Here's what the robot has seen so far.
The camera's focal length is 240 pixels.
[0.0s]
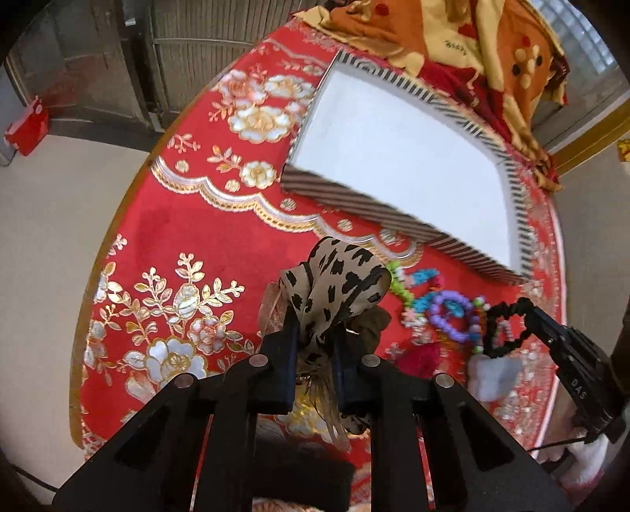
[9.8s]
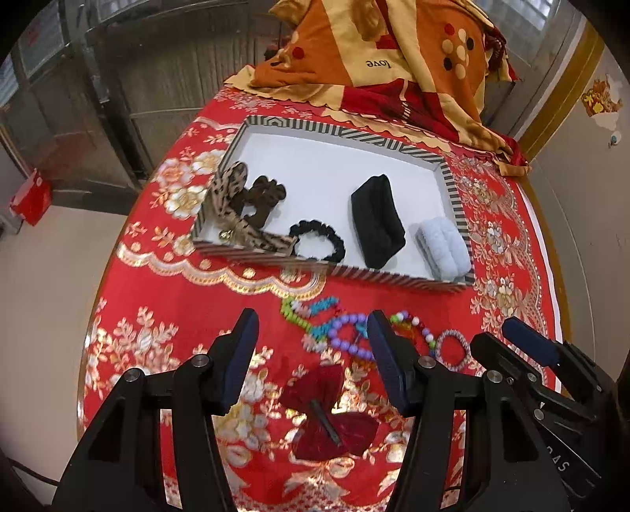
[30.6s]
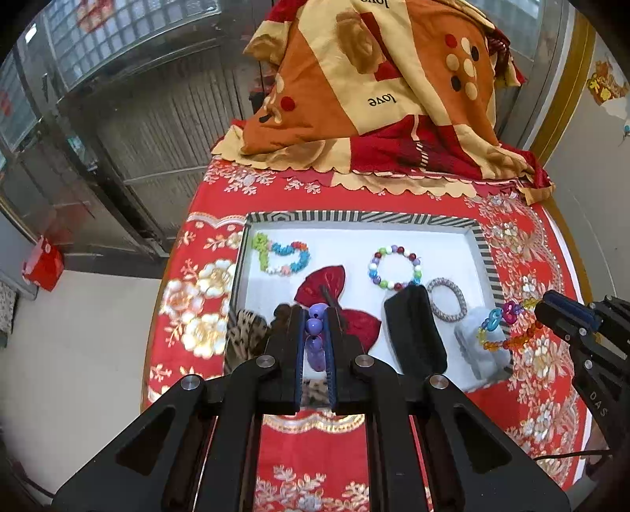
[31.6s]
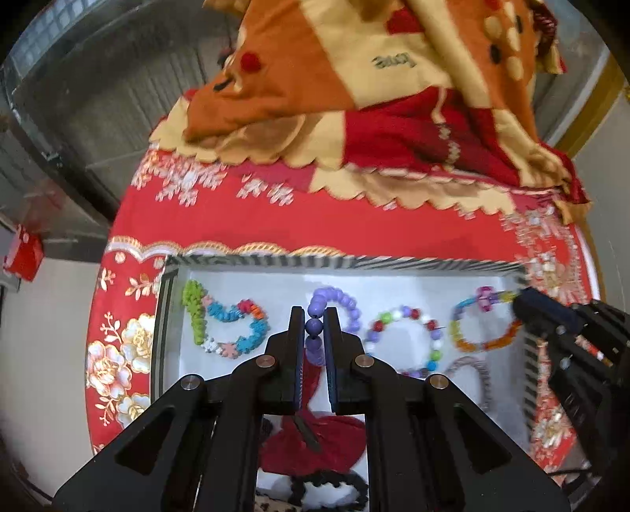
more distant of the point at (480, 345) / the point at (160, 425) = point at (480, 345)
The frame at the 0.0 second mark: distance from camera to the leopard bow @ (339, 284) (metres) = 0.092
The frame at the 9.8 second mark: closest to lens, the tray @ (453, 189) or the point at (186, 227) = point at (186, 227)
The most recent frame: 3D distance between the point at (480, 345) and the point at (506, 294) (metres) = 0.069
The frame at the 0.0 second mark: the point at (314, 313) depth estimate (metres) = 0.097
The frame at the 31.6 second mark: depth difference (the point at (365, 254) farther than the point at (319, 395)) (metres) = 0.049
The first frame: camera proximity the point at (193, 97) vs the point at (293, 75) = point at (293, 75)
